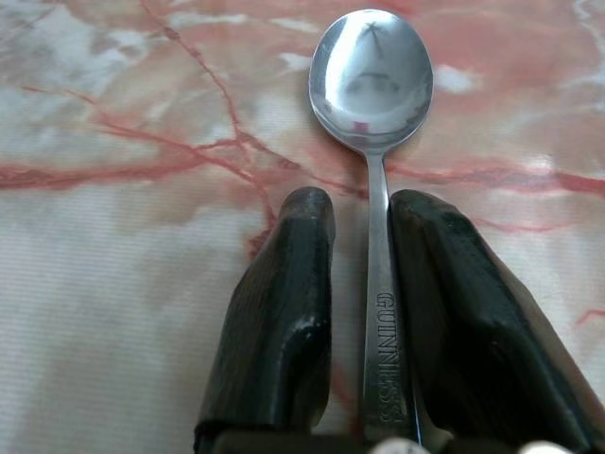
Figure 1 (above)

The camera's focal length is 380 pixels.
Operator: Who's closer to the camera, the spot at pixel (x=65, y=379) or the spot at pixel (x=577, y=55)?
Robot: spot at pixel (x=65, y=379)
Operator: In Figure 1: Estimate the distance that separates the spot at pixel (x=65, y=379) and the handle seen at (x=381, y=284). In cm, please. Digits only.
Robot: 7.5
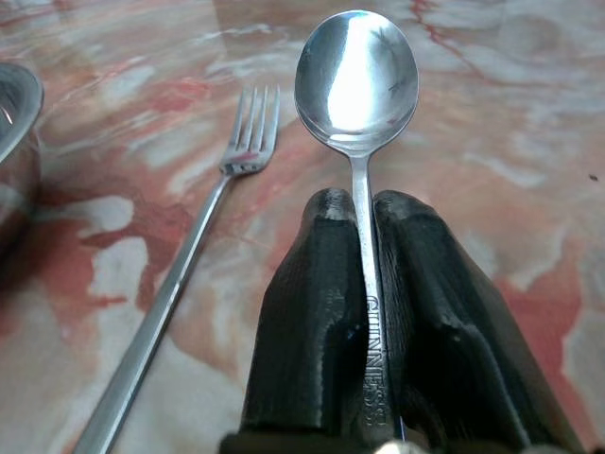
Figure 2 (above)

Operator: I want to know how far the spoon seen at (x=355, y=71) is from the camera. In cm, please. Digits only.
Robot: 13.1
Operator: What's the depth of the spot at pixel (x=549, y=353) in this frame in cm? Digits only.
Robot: 9.6
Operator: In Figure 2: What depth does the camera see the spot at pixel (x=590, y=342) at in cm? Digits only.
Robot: 9.7
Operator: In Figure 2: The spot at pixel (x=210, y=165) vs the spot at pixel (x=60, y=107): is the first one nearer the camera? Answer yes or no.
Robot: Yes
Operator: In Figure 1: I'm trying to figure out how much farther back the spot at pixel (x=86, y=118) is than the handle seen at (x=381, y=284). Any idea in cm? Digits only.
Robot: 3.8
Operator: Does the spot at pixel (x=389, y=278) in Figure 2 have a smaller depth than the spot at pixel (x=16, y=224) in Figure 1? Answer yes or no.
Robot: Yes
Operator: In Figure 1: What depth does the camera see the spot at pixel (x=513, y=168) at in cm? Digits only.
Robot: 11.2
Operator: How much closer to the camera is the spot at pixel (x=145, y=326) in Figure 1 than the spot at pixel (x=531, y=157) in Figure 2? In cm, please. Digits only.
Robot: 6.2
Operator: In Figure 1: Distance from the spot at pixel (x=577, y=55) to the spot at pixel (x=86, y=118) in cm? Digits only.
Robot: 18.1
